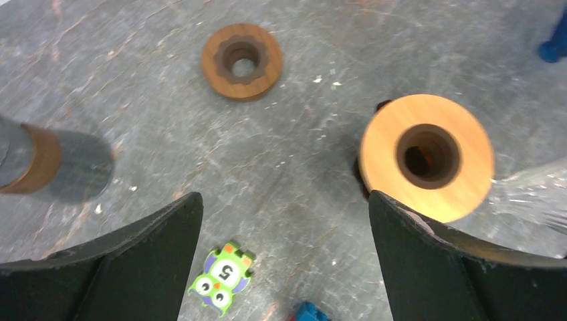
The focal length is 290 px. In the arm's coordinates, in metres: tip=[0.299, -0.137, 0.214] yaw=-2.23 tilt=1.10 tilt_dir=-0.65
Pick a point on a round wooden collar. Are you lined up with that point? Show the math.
Round wooden collar: pixel (241, 41)
Where the gripper would land if lowered vertically: (289, 213)
Error right in the image: about -0.059 m
Error up in the image: about 0.206 m
Image right, in the arm's axes = (cos(yaw), sin(yaw)) = (cos(-2.23), sin(-2.23)) = (-0.612, -0.790)
Image up, in the arm's axes = (-sin(yaw), cos(yaw)) = (0.790, -0.612)
Move = error right * image right + error up * image up = -0.059 * (-0.612, -0.790) + 0.206 * (0.790, -0.612) = (0.199, -0.079) m
Target = tip + move = (0.299, -0.137) + (0.199, -0.079) = (0.498, -0.216) m
Length of the move = sqrt(0.199^2 + (-0.079)^2) = 0.214 m
Lined up (within 0.02 m)? 0.214 >= 0.02, so no
